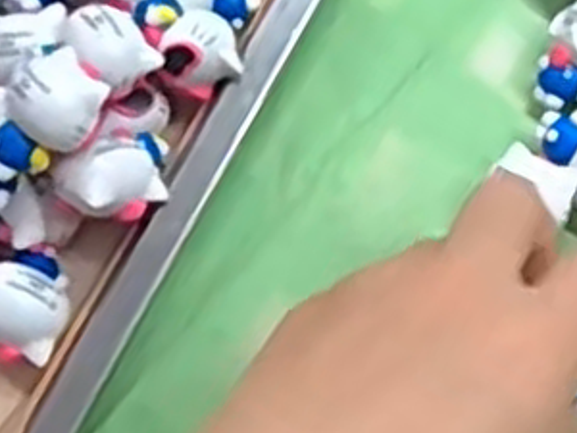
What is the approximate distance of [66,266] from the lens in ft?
1.177

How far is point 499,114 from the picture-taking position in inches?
13.94

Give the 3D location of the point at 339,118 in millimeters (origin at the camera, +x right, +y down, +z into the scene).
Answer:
(15, -28, 362)

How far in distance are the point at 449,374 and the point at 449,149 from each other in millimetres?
117

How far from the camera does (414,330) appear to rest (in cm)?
25.4

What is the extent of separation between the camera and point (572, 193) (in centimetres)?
32.6

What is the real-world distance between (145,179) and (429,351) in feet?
0.377

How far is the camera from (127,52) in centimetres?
33.6

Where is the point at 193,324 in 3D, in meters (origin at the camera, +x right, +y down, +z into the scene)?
(-0.025, 0.029, 0.347)

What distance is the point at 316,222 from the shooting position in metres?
0.353

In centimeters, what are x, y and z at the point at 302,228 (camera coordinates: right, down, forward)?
(0.4, 0.3, 35.3)

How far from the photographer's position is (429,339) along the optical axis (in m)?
0.253

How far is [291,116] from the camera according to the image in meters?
0.366

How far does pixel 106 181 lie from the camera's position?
1.082 ft
